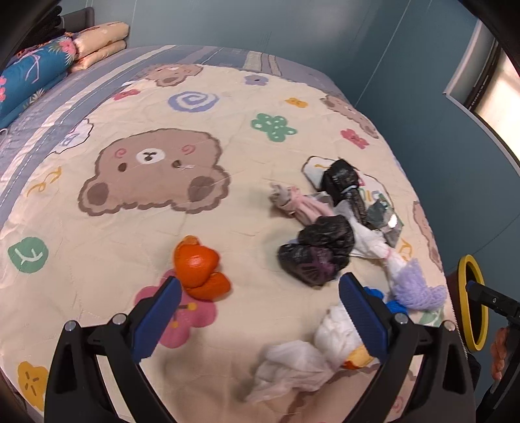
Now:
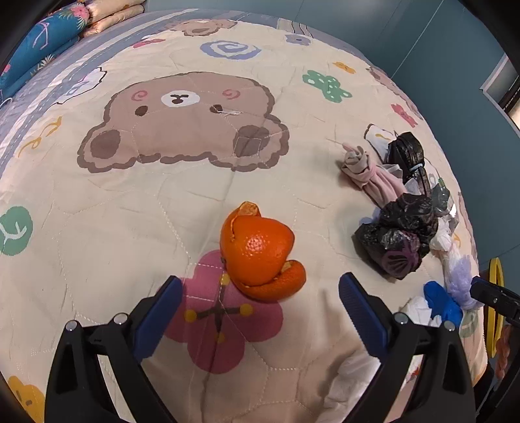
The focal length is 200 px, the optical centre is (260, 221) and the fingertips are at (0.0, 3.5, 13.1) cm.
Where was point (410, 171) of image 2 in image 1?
[342, 194]
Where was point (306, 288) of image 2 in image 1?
[236, 293]
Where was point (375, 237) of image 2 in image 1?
[291, 254]
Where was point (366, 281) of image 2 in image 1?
[288, 289]
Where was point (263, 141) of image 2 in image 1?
[209, 188]
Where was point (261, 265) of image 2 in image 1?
[194, 275]
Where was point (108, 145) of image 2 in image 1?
[100, 195]
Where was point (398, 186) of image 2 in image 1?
[324, 210]
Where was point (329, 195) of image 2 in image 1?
[259, 225]
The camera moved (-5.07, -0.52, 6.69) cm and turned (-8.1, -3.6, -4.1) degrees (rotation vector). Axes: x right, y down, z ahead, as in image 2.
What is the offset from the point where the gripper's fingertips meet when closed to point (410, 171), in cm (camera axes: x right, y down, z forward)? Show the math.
Match in image 1: (342, 194)
Lens distortion: too large to triangulate
Estimated depth: about 19.9 cm
Right of the camera: about 19.6 cm
Down from the camera: about -6.4 cm
From the fingertips = (right, down, depth) - fingertips = (19.6, -6.4, 19.9) - (0.0, 3.5, 13.1) = (19.6, -9.9, 6.8) cm
Between the fingers? no
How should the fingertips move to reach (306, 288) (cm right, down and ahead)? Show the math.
Match in image 1: (236, 293)
Lens distortion: too large to triangulate
Estimated depth: about 13.8 cm
Right of the camera: about 3.4 cm
Down from the camera: about 4.9 cm
From the fingertips = (right, down, depth) - fingertips = (3.4, 4.9, 13.8) - (0.0, 3.5, 13.1) = (3.4, 1.4, 0.7) cm
Between the fingers? maybe
